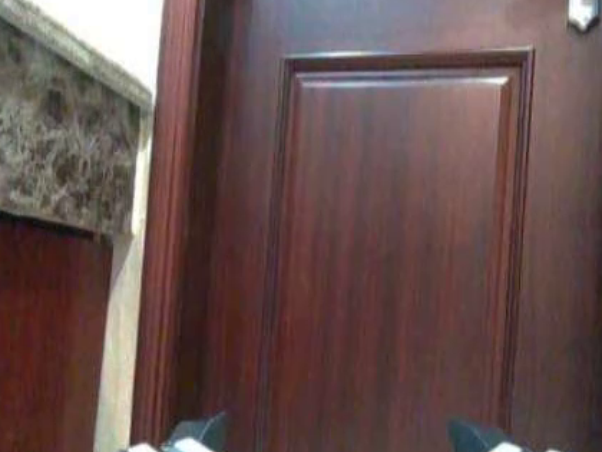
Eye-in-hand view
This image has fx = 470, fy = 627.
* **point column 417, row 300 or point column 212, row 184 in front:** Point column 417, row 300
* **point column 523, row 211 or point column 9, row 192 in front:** Point column 9, row 192
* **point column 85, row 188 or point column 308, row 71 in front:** Point column 85, row 188
